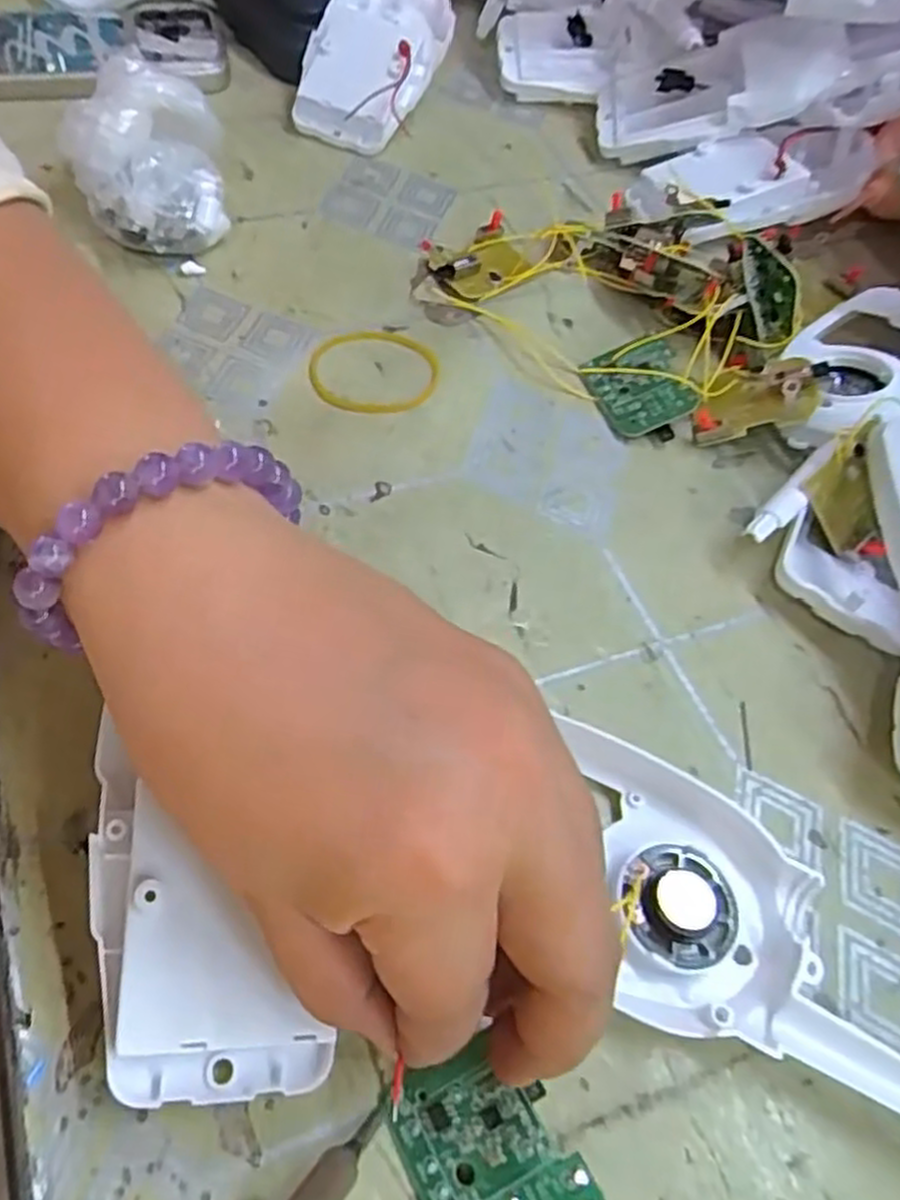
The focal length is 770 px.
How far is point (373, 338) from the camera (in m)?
0.296
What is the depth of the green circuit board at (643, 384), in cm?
29.8
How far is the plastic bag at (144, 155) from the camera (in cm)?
31.7
